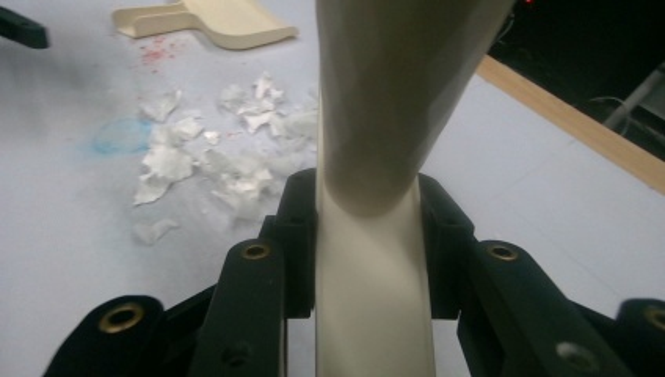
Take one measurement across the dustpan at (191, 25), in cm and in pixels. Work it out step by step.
Actual size ≈ 19.9 cm
Edges: (116, 25), (289, 25)
Apparent size = 289 − 116 = 173 px
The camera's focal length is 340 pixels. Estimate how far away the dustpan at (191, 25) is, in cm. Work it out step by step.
Distance from the camera = focal length × actual size / apparent size = 340 × 19.9 / 173 = 39.1 cm
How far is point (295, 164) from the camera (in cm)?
29.0
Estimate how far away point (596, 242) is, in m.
0.277
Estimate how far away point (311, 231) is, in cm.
8.3
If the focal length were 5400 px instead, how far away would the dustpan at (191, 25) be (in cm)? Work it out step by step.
Distance from the camera = focal length × actual size / apparent size = 5400 × 19.9 / 173 = 621.2 cm
